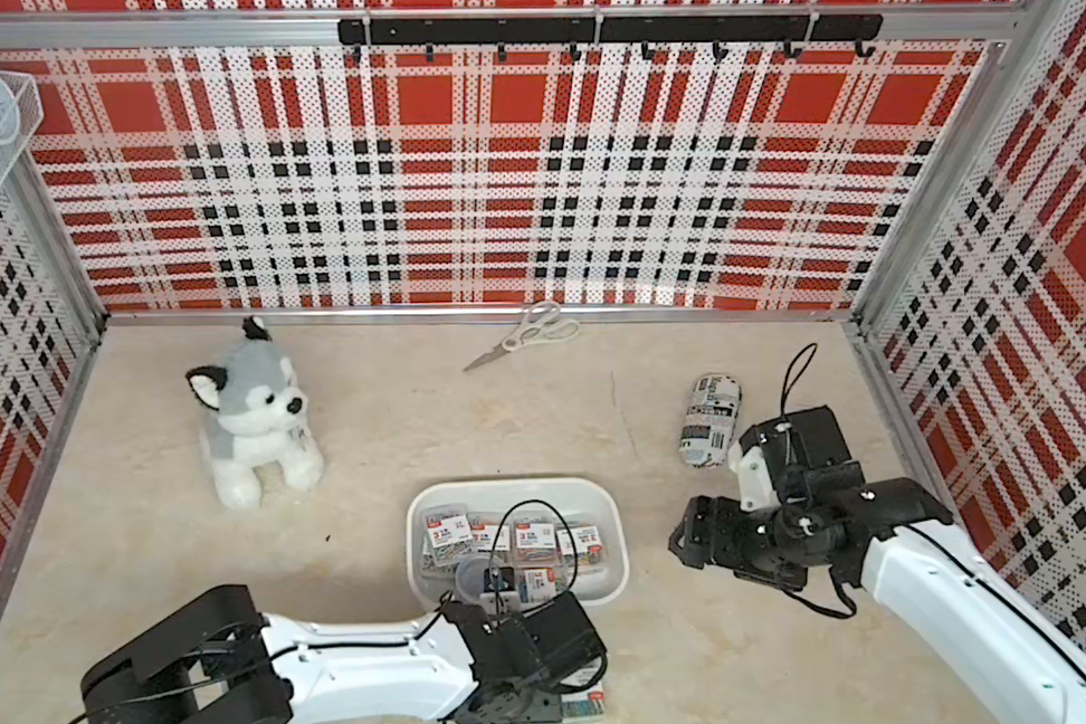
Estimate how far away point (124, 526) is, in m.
1.019
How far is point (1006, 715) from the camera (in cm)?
48.1
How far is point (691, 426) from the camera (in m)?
1.081
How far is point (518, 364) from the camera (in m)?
1.181
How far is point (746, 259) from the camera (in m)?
1.232
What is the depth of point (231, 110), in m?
1.017
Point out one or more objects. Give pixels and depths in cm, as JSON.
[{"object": "white plastic storage box", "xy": [560, 537], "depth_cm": 96.9}, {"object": "grey white husky plush", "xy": [254, 426], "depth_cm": 91.7}, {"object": "white handled scissors", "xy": [542, 321], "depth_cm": 122.6}]
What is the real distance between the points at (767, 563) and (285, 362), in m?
0.543
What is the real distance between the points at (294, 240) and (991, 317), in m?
0.925
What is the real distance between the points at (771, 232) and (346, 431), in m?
0.677
